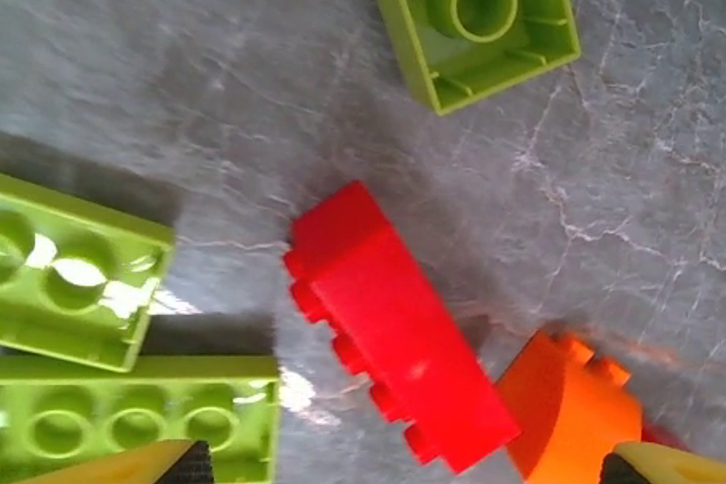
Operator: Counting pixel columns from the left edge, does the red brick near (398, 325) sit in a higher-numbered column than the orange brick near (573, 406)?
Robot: No
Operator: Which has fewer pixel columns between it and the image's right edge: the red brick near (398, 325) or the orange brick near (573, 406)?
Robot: The orange brick
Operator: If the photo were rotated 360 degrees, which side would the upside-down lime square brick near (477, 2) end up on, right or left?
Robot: Right
